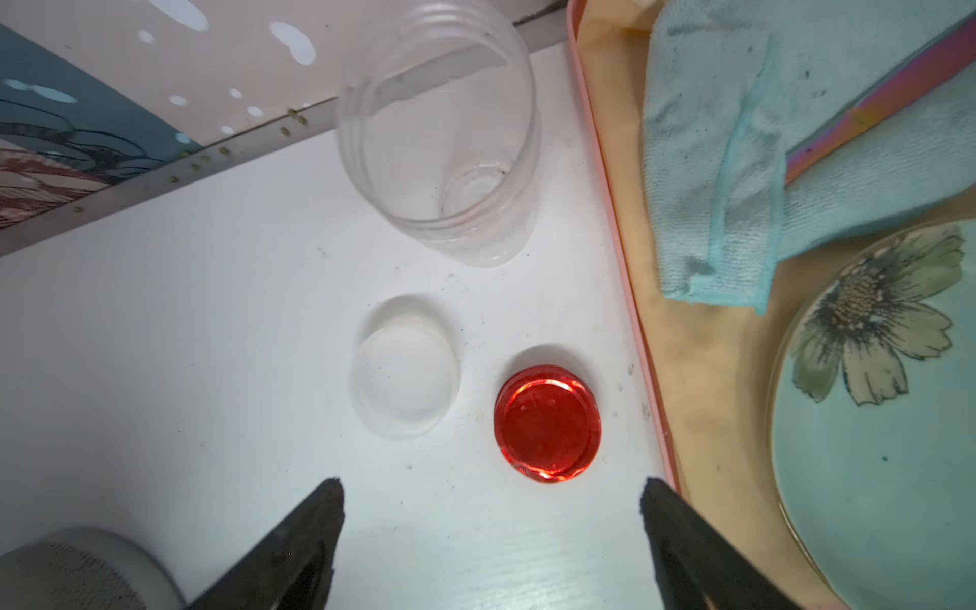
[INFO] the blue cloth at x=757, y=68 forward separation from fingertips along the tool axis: 12.8 centimetres
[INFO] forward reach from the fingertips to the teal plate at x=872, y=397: 7.8 centimetres
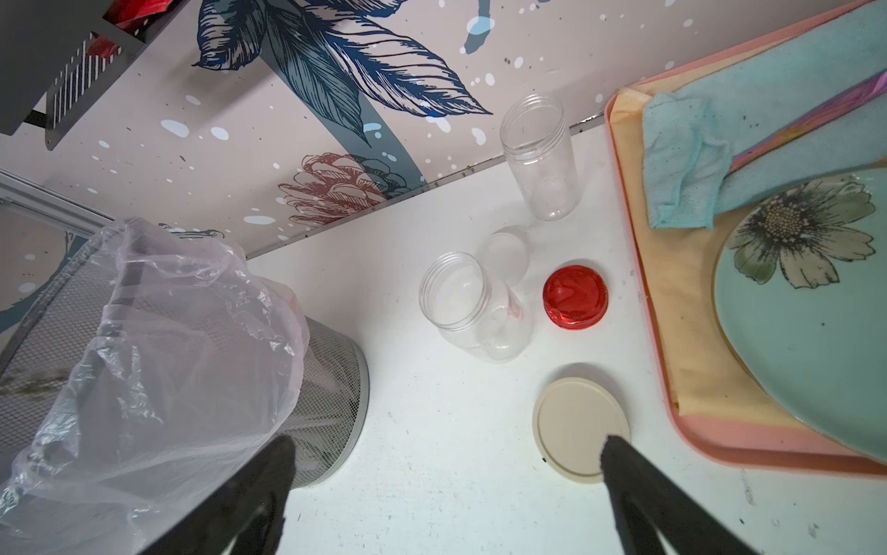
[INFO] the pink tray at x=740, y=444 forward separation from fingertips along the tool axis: 9.4 centimetres
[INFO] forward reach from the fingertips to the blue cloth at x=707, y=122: 27.9 centimetres
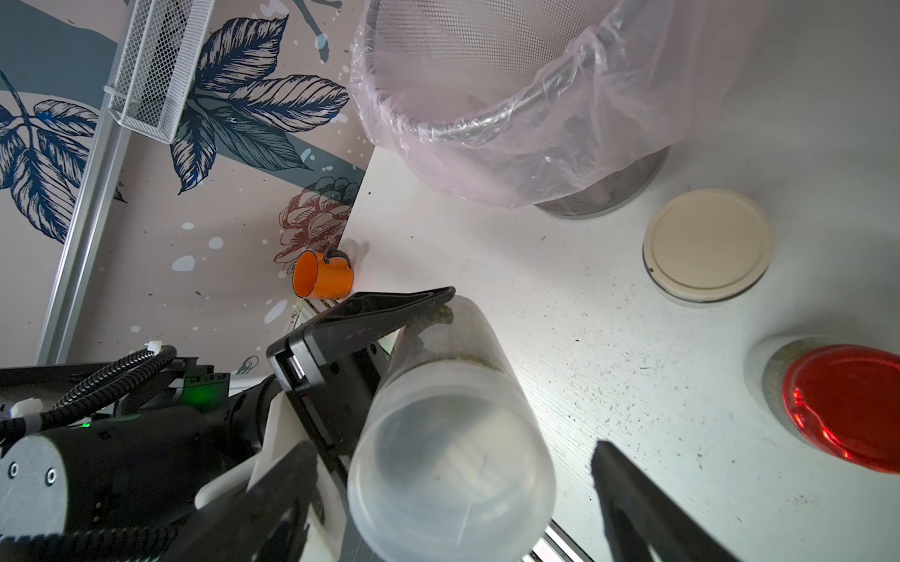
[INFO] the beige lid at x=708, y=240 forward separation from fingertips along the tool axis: 16.7 centimetres
